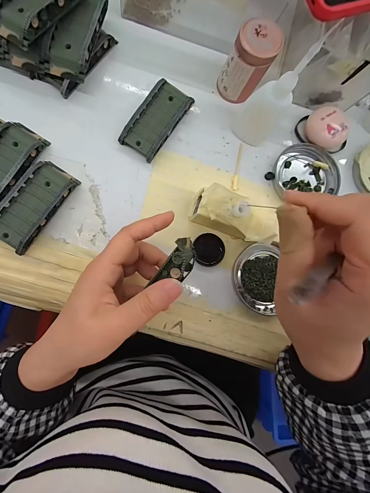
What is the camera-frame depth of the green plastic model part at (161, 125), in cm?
27.7
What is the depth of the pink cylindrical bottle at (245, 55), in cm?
26.8
